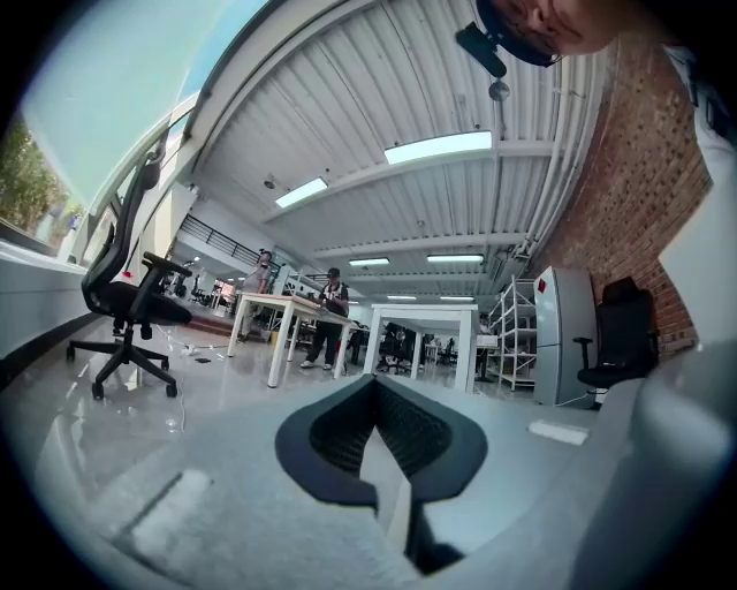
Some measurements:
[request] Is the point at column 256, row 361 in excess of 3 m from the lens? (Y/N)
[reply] N
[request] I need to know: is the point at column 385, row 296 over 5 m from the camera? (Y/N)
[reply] Y
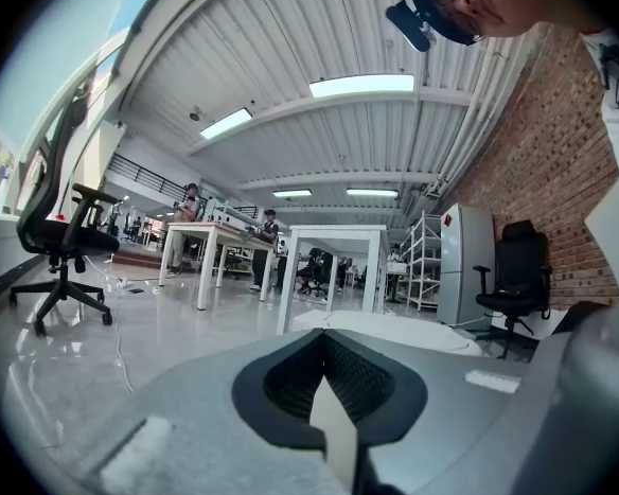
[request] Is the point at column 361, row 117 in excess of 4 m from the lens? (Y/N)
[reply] N
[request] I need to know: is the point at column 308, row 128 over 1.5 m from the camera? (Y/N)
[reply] Y
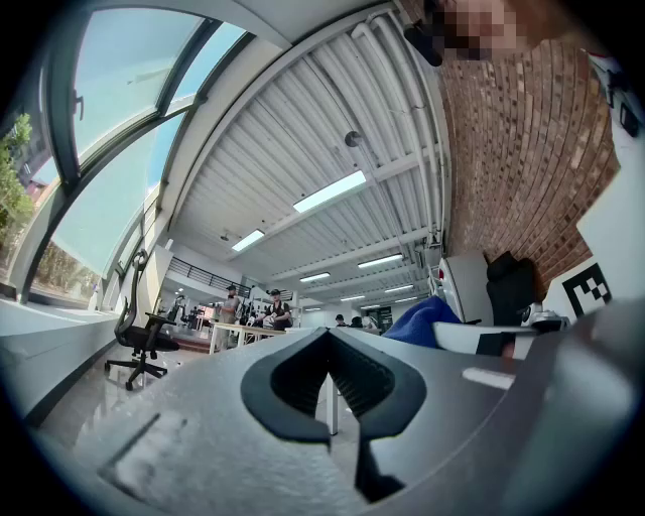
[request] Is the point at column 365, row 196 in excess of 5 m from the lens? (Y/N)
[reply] N
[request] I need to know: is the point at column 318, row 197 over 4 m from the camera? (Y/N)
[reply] N
